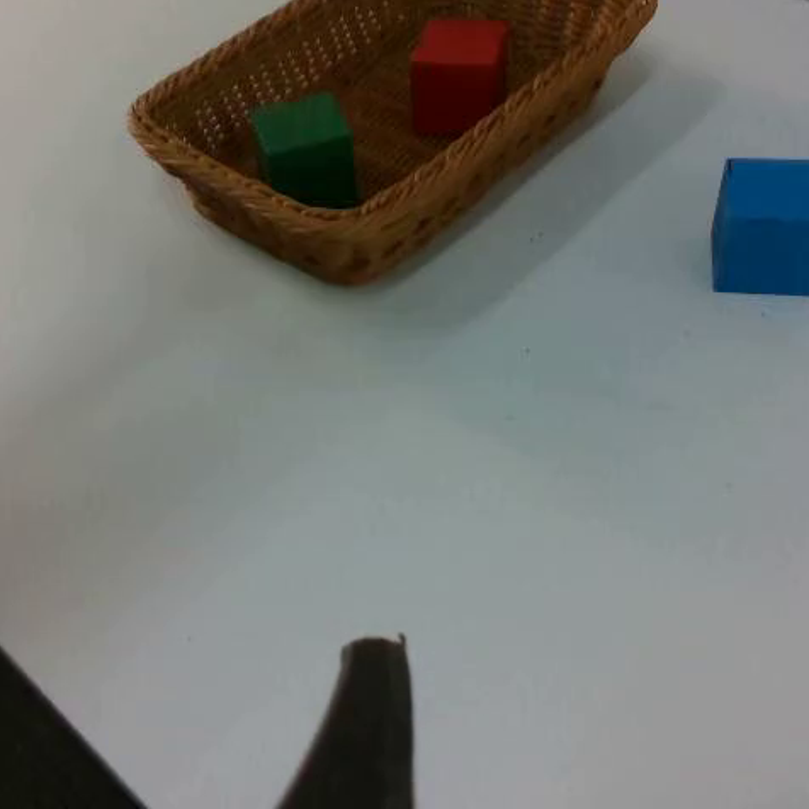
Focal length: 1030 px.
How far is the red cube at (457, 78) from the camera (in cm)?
60.7
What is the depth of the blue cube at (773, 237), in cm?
51.5
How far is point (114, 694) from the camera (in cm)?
43.6
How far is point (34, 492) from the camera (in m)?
0.512
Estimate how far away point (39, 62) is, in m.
0.777
